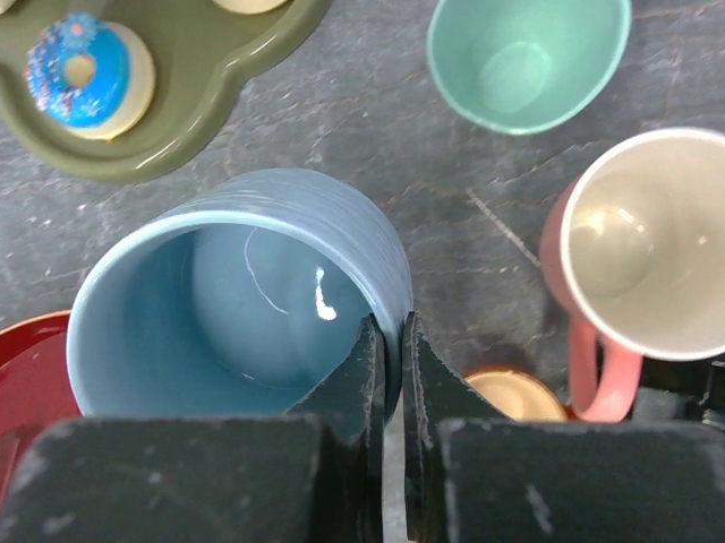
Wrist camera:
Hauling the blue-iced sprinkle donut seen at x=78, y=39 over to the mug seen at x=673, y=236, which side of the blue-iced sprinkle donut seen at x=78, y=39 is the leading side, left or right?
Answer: right
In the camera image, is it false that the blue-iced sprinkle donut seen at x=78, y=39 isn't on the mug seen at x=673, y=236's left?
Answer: yes
